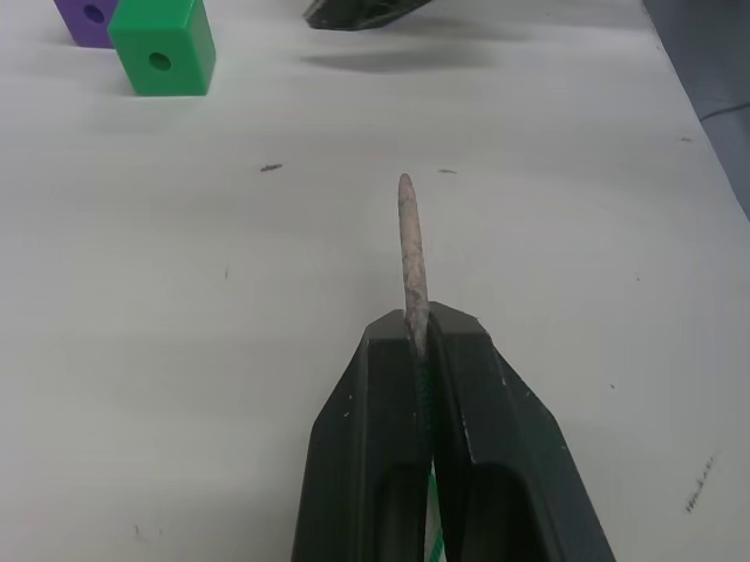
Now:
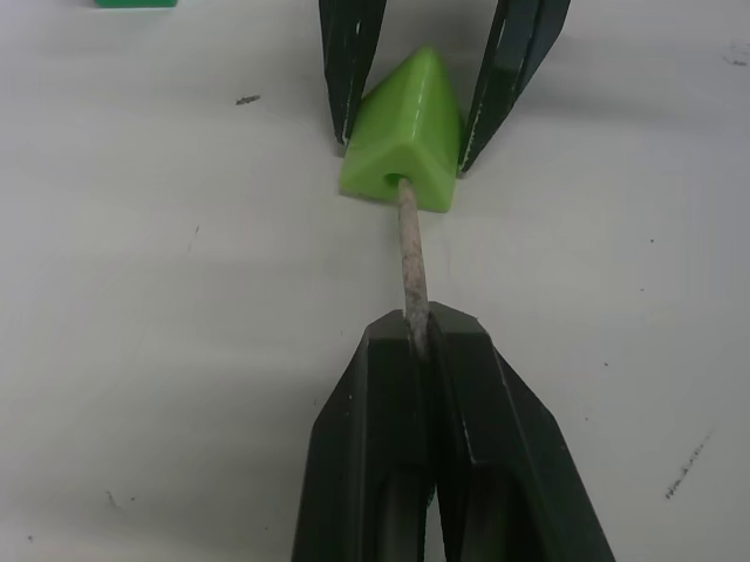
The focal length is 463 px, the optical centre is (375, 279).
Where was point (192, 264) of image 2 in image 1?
[221, 303]
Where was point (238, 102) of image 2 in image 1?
[262, 169]
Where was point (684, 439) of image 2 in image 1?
[695, 454]
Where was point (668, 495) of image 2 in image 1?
[688, 508]
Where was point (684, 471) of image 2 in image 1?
[700, 484]
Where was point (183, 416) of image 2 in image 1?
[211, 443]
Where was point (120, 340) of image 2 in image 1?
[150, 372]
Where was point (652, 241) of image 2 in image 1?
[638, 279]
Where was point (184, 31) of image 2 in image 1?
[214, 113]
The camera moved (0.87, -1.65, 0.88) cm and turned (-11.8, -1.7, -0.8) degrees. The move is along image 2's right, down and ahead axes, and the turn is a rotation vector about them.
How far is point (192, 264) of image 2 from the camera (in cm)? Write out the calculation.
In image 1: (221, 303)
Lens distortion: small
With the camera's turn undone = (221, 303) rotated by (11.8, 1.7, 0.8) degrees = (235, 205)
Parallax in y = 205 - 264 = -59 px
Pixels from centre = 205 - 279 = -74 px
Depth = (focal length * move down - pixels from centre * move ahead) / parallax = (463 * (-1.65) - (-74) * 0.88) / (-59) = (-763.95 - (-65.12)) / (-59) = -698.83 / (-59) = 11.8 cm
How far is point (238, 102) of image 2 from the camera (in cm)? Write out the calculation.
In image 1: (262, 169)
Lens distortion: small
With the camera's turn undone = (262, 169) rotated by (11.8, 1.7, 0.8) degrees = (271, 61)
Parallax in y = 61 - 102 = -41 px
Pixels from centre = 61 - 279 = -218 px
Depth = (focal length * move down - pixels from centre * move ahead) / parallax = (463 * (-1.65) - (-218) * 0.88) / (-41) = (-763.95 - (-191.84)) / (-41) = -572.11 / (-41) = 14.0 cm
